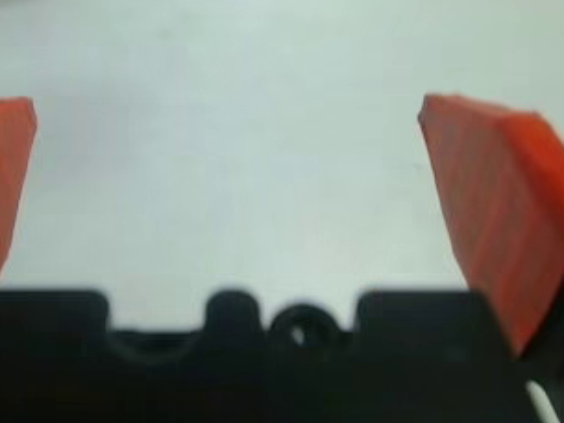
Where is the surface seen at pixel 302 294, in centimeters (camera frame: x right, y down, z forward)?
(0.9, 3.7, 25.2)

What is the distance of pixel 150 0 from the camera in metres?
0.224

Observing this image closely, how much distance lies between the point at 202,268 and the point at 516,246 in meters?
0.162

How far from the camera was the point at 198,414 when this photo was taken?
5.1 centimetres

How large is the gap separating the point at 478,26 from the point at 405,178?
3.42 inches

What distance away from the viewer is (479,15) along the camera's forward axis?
0.922 feet

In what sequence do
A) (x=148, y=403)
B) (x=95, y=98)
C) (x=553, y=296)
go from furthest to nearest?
(x=95, y=98) → (x=553, y=296) → (x=148, y=403)

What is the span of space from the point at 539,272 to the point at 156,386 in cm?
6.0

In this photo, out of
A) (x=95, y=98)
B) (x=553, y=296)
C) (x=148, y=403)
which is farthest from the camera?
(x=95, y=98)

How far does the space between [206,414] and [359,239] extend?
0.707 ft

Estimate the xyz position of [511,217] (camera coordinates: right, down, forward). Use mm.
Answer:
(36, 1, 93)

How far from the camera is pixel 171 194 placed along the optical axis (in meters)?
0.231

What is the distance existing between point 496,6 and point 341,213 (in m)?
0.135

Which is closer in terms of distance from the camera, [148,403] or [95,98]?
[148,403]

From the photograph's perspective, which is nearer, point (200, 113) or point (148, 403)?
point (148, 403)

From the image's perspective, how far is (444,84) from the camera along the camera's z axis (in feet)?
0.903

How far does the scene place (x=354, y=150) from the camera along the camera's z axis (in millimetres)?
260

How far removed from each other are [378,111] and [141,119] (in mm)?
111

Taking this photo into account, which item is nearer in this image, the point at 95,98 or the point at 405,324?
the point at 405,324

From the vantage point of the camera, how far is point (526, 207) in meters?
0.089

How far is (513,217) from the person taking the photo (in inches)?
3.66

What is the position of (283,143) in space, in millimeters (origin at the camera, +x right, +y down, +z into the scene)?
(1, -31, 248)

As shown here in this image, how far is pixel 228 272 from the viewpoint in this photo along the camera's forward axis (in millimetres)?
240
